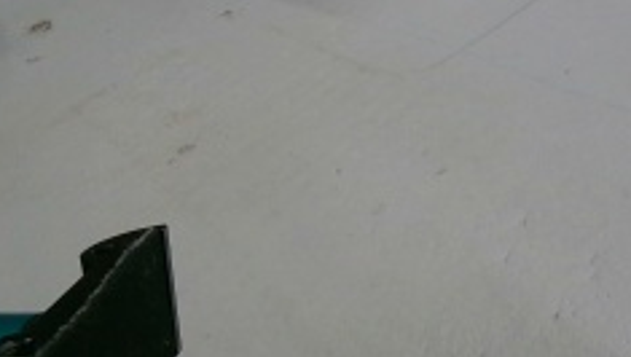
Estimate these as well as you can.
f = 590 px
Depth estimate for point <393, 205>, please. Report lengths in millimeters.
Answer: Around 225 millimeters.
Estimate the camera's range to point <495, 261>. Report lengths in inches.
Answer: Estimated at 7.6 inches.
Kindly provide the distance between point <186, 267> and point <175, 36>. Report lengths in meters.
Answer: It comes to 0.209 meters.
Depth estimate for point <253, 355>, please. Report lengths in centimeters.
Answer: Estimated at 18.7 centimeters.
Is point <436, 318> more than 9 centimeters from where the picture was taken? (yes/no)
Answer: yes
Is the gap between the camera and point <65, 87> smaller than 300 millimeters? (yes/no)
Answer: no
